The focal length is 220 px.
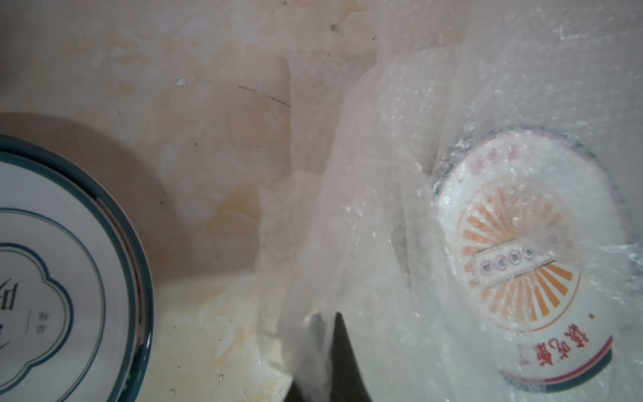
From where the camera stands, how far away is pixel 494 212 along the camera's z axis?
0.586 ft

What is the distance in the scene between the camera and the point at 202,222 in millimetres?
166

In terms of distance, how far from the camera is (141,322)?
141mm

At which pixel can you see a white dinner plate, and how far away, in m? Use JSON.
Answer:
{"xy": [521, 265], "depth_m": 0.177}

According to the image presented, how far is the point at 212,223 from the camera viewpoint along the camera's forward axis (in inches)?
6.54

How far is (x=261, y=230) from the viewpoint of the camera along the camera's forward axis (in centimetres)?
16.7

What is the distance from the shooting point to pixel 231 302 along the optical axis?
0.536 ft

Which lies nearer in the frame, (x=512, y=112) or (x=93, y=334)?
(x=93, y=334)

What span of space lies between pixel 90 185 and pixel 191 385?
5.53 inches

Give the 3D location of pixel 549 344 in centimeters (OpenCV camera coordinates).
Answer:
(17.4, 10.6, 17.3)

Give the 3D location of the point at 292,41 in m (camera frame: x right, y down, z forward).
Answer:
(-0.025, -0.117, 0.180)

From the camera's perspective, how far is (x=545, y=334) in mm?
174

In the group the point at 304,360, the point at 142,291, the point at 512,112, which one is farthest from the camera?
the point at 512,112

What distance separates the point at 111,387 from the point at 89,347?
0.03 metres

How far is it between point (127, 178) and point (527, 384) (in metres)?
0.33

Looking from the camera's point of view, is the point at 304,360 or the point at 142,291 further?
the point at 142,291

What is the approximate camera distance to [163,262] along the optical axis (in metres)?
0.16

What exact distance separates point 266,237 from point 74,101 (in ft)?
0.55
